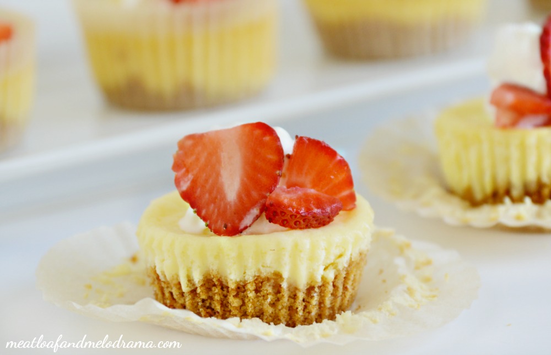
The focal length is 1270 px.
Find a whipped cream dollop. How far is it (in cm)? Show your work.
Pixel: (259, 224)
Endpoints: (194, 234), (293, 145)
Span in pixels = sqrt((293 - 194)**2 + (234 - 145)**2) = 133 px
Actual span ~ 3.6 cm
Depth = focal length * actual span / span in pixels = 1270 * 3.6 / 133 = 34.4 cm
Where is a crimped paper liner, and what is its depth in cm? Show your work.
Pixel: (373, 312)
Endpoints: (39, 282), (476, 295)
Span in pixels = sqrt((476 - 39)**2 + (295 - 282)**2) = 437 px
Actual span ~ 12.2 cm
Depth = focal length * actual span / span in pixels = 1270 * 12.2 / 437 = 35.5 cm
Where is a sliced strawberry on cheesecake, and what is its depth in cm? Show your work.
Pixel: (228, 174)
Endpoints: (195, 210), (271, 127)
Span in pixels = sqrt((271 - 195)**2 + (210 - 127)**2) = 113 px
Actual span ~ 3.0 cm
Depth = focal length * actual span / span in pixels = 1270 * 3.0 / 113 = 33.7 cm
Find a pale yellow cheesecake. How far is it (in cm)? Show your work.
Pixel: (256, 266)
Endpoints: (145, 261), (360, 271)
Span in pixels = sqrt((360 - 145)**2 + (271 - 261)**2) = 215 px
Actual span ~ 5.8 cm
Depth = focal length * actual span / span in pixels = 1270 * 5.8 / 215 = 34.3 cm
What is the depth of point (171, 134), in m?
0.46
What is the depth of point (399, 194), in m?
0.44
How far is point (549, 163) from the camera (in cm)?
41.1
